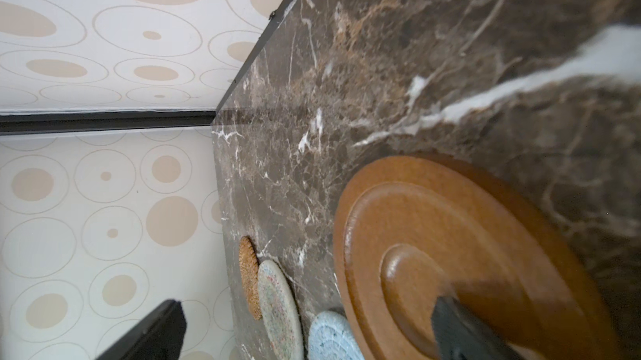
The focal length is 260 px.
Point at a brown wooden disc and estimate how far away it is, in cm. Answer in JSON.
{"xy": [436, 231], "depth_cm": 9.3}
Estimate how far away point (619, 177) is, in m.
0.060
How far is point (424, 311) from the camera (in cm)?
10.6
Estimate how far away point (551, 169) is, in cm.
7.1
